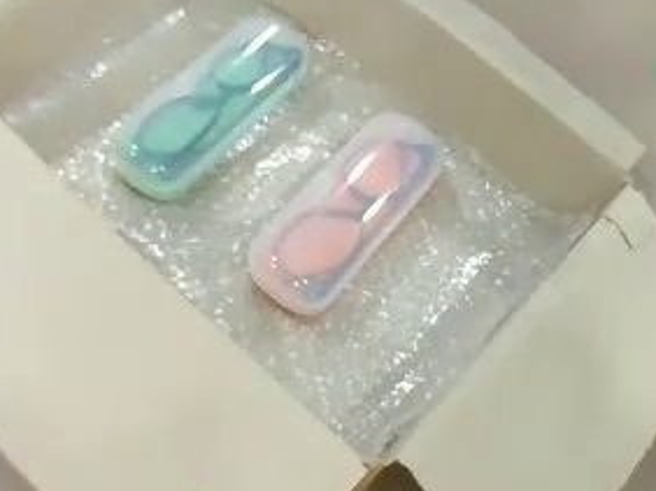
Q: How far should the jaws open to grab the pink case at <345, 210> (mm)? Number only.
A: 65
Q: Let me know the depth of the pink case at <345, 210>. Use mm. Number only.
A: 554
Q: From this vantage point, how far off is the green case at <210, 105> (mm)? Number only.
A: 534
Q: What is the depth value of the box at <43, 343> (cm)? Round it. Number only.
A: 41
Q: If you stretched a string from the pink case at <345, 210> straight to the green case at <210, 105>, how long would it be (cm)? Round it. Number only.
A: 11
